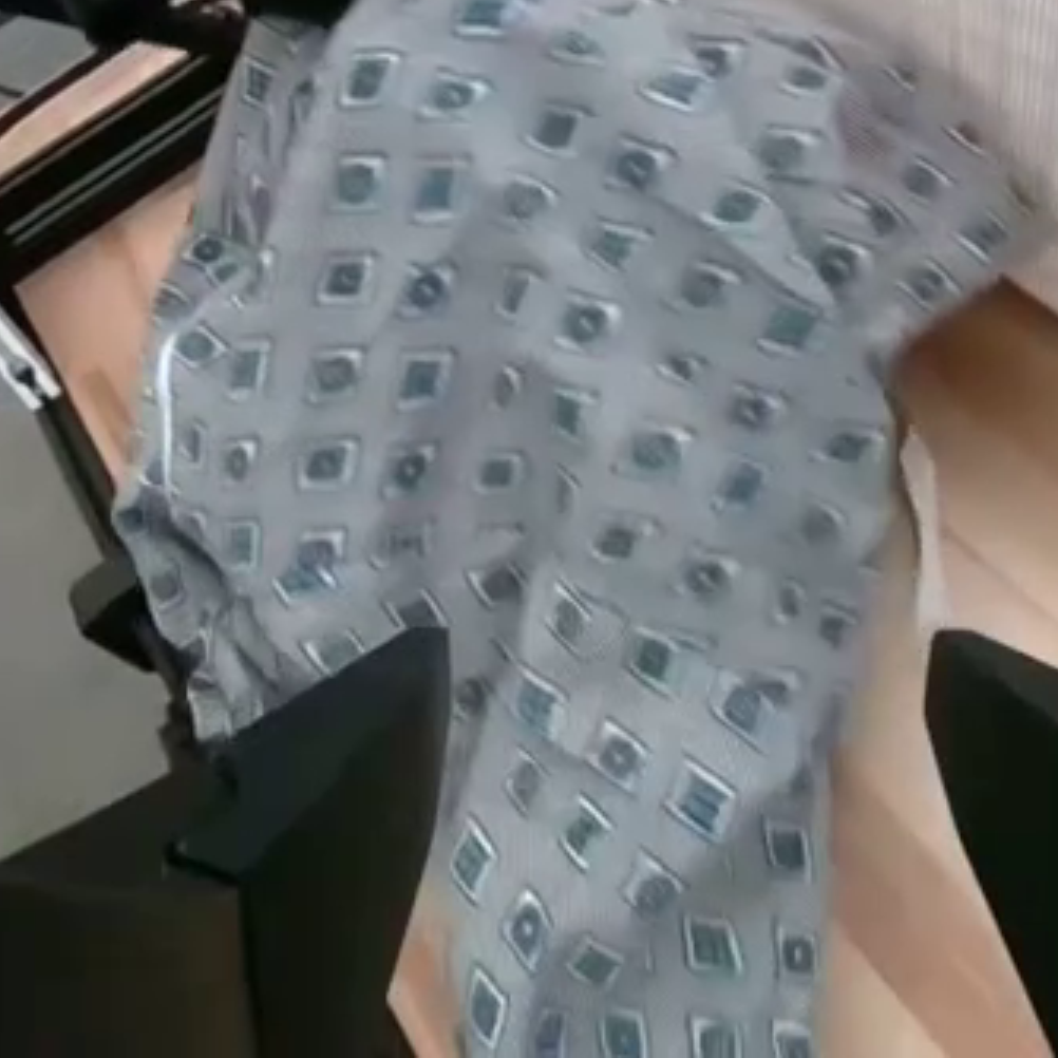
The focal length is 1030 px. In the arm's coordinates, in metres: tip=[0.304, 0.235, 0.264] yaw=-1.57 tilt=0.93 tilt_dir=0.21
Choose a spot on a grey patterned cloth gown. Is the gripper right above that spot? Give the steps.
Grey patterned cloth gown: pixel (597, 213)
Going straight down, the gripper lands at: (848, 968)
Error right in the picture ≈ -0.046 m
Error up in the picture ≈ 0.212 m
Picture right, in the arm's axes = (cos(yaw), sin(yaw)) = (cos(-1.57), sin(-1.57)) = (0.001, -1.000)
Picture up, in the arm's axes = (-sin(yaw), cos(yaw)) = (1.000, 0.001)
Move = error right · picture right + error up · picture up = -0.046 · (0.001, -1.000) + 0.212 · (1.000, 0.001) = (0.212, 0.046) m
New position = tip + move = (0.304, 0.235) + (0.212, 0.046) = (0.516, 0.281) m
Length of the move = √(0.212² + 0.046²) = 0.217 m
Lined up (within 0.02 m)? 0.217 ≥ 0.02, so no
